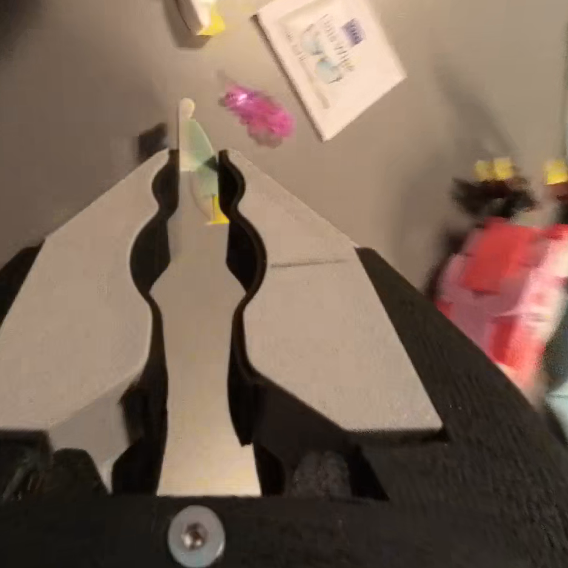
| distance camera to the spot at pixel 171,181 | 12.2 cm |
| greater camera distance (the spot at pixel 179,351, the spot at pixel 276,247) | the spot at pixel 179,351 |
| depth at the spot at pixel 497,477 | 6.9 cm |
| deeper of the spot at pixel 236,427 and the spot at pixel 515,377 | the spot at pixel 515,377 |
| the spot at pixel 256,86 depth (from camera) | 16.8 cm |
